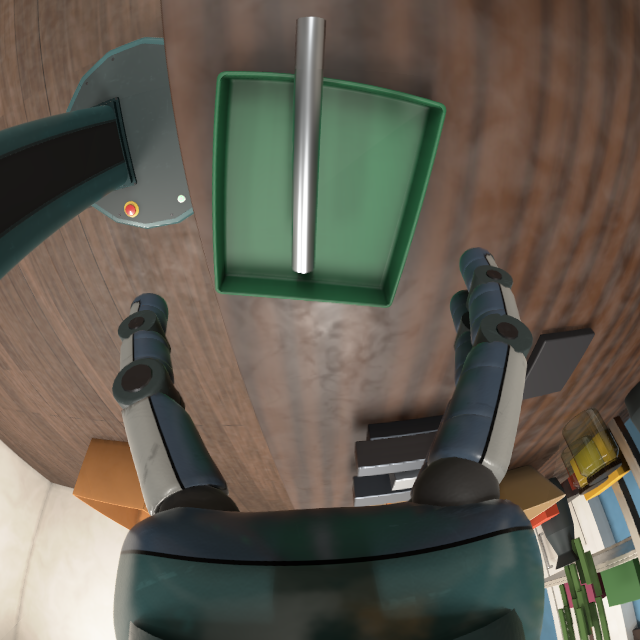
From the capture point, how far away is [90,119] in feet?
1.53

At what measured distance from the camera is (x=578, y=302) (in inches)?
11.62

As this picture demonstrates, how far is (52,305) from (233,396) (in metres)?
1.08

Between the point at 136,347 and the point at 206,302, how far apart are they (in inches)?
48.36

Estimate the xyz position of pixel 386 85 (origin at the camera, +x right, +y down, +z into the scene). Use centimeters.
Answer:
(4.4, -15.6, 17.0)

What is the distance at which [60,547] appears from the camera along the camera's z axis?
2.31 meters

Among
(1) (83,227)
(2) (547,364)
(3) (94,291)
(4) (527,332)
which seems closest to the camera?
(4) (527,332)

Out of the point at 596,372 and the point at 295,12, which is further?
the point at 596,372

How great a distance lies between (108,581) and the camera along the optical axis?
214.5cm

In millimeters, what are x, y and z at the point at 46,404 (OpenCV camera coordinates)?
(-2064, 638, 1729)

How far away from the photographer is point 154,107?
57.6 cm

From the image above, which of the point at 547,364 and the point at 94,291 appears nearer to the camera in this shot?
the point at 547,364

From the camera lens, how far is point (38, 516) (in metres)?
2.53

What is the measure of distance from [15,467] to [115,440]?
253.6 cm

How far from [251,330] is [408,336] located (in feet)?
0.51

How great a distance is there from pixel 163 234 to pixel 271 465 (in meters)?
1.81

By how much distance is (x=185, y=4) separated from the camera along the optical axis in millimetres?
122

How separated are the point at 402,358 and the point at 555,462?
73.4 cm

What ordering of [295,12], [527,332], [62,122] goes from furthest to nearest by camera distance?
[62,122], [295,12], [527,332]

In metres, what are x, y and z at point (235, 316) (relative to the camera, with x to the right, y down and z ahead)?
(-0.078, -0.003, 0.288)

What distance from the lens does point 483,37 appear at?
14.0cm

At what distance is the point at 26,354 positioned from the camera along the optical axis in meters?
1.40

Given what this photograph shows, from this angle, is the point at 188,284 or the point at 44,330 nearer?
the point at 188,284
